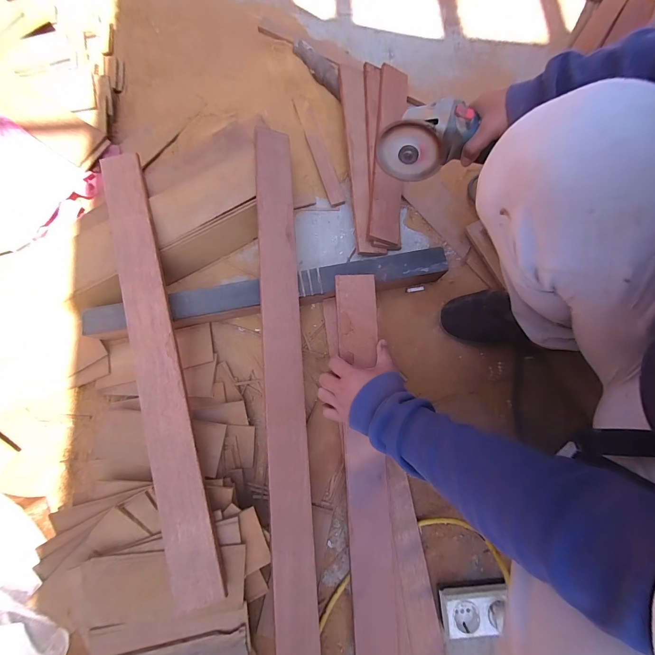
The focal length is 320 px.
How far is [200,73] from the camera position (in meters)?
0.720

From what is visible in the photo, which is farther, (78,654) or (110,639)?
(78,654)

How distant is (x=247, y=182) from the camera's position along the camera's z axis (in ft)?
1.891

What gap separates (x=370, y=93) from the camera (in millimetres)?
648

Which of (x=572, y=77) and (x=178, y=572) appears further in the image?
(x=178, y=572)

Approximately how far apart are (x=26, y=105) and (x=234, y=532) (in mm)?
855

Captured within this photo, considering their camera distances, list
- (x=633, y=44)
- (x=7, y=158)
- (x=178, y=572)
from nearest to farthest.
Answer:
1. (x=633, y=44)
2. (x=178, y=572)
3. (x=7, y=158)

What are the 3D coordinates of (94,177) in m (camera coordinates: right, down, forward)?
(-0.459, -0.295, 0.625)

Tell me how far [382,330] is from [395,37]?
70.4 centimetres

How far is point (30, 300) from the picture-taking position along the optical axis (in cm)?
59.8

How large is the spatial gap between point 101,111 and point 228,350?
0.541 meters

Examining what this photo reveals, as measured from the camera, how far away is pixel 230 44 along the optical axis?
74.7cm

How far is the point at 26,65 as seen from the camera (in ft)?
2.083

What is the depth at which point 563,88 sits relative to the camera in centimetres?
37.3

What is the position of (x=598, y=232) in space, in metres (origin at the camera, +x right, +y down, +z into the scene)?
(0.196, -0.068, 0.230)

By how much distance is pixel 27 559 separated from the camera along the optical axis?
20.24 inches

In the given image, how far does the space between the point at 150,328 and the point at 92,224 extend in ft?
0.749

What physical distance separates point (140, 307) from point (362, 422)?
38.5cm

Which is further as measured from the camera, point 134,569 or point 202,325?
point 202,325

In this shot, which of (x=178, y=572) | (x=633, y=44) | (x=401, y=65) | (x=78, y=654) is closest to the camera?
(x=633, y=44)

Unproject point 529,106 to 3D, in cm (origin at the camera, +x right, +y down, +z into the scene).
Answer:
(25.2, -27.6, 39.7)

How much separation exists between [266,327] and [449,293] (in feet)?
1.184

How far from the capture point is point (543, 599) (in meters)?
0.255
